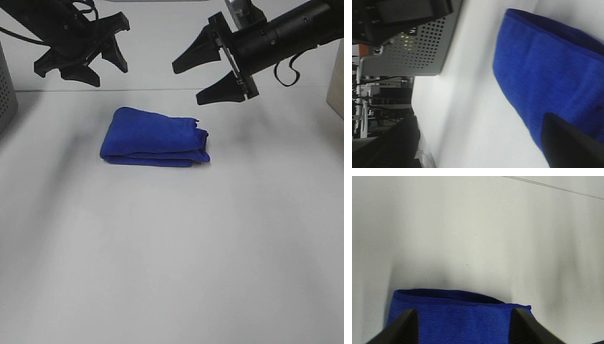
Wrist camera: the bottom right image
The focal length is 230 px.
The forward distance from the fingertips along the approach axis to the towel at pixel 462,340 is 8 cm.
